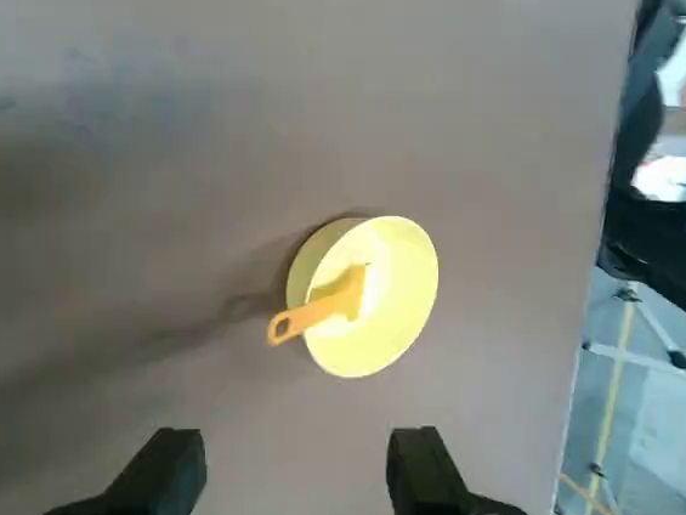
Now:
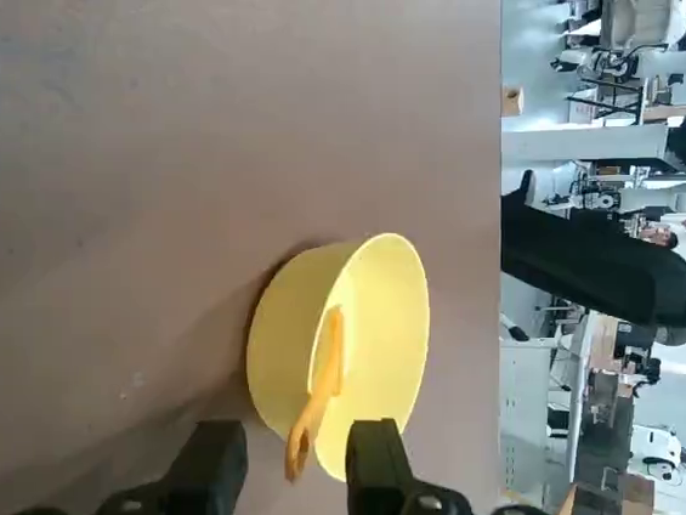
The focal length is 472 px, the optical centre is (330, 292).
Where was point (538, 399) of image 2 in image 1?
[683, 435]
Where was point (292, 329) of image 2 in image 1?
[310, 267]
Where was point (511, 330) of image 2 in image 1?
[672, 355]
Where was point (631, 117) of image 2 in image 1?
out of view
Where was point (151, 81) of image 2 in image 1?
[250, 106]
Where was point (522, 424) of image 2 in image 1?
[659, 459]
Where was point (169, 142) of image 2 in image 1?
[256, 141]
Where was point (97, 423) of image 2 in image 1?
[190, 290]
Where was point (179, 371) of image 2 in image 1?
[241, 276]
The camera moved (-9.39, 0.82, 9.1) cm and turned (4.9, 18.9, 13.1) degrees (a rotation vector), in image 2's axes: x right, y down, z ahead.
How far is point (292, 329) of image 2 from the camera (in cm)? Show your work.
Same point in image 1: (310, 267)
Lens distortion: small
Without the rotation = (310, 267) rotated by (-4.9, -18.9, -13.1) degrees = (146, 331)
Disparity in x = 146 - 292 = -146 px
Pixels from centre = 146 - 330 = -184 px
Depth = (focal length * move right - pixels from centre * move ahead) / disparity = (472 * (-9.39) - (-184) * 9.1) / (-146) = (-4432.08 - (-1674.4)) / (-146) = -2757.68 / (-146) = 18.9 cm
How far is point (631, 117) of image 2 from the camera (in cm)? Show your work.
Same point in image 1: out of view, so can't triangulate
Depth: about 379.5 cm
